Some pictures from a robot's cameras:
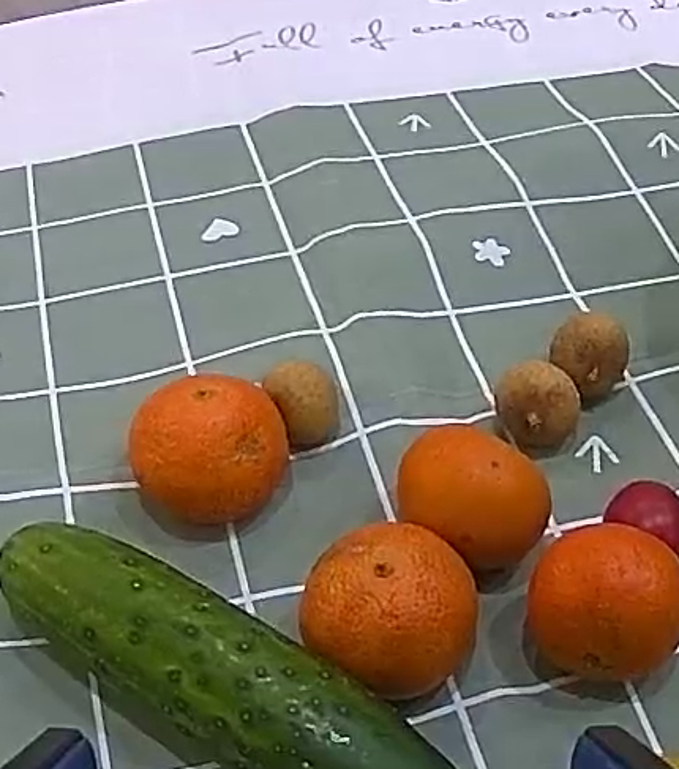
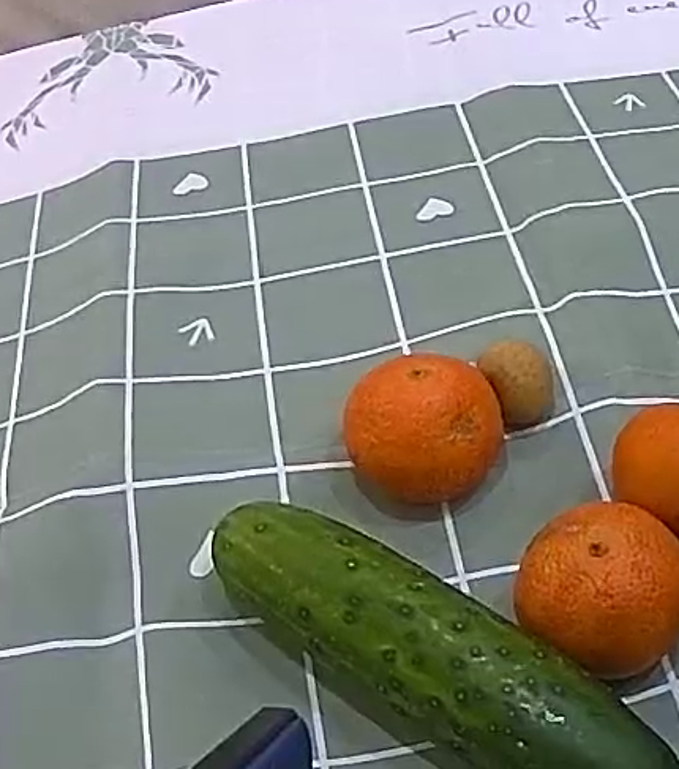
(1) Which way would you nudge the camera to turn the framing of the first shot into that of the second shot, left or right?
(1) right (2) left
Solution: 2
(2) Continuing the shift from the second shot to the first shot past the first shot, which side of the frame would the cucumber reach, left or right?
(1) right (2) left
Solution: 2
